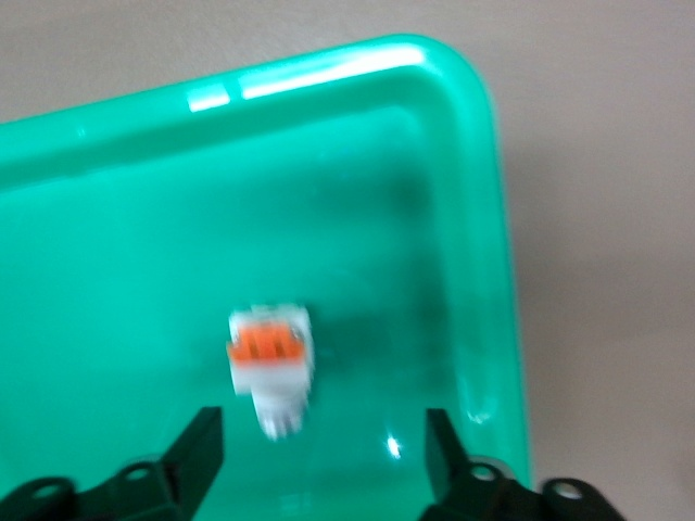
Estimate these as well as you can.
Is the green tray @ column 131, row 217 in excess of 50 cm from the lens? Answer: no
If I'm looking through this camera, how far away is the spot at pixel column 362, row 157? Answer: Roughly 20.0 cm.
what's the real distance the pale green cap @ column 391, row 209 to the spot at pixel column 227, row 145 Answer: I can't find the pale green cap in this picture.
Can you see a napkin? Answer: no
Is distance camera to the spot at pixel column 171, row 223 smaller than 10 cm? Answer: no
